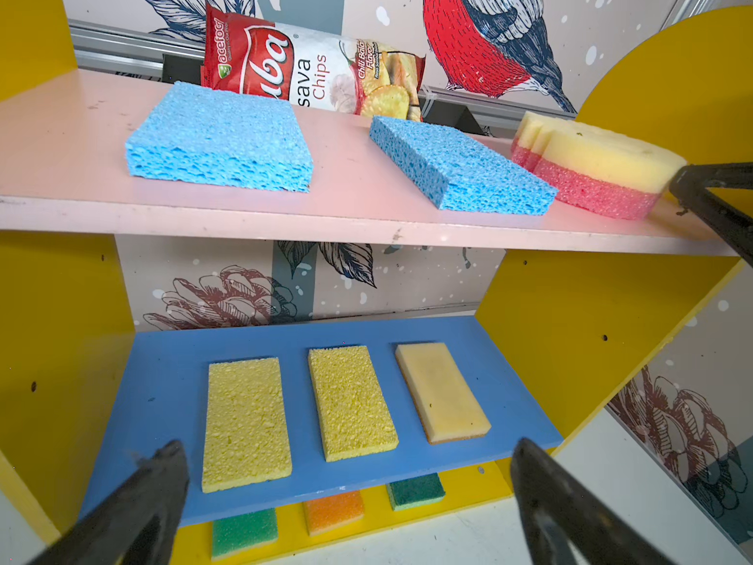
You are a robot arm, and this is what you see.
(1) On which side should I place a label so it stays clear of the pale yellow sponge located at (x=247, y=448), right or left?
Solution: right
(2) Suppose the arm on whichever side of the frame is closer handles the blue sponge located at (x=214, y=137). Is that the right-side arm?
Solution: no
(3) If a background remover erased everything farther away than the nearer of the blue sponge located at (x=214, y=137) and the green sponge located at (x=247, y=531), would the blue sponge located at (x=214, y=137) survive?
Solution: yes
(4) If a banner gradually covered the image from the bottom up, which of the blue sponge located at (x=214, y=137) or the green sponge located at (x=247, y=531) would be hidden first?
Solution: the green sponge
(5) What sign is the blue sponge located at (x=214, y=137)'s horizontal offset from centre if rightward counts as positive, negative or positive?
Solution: negative
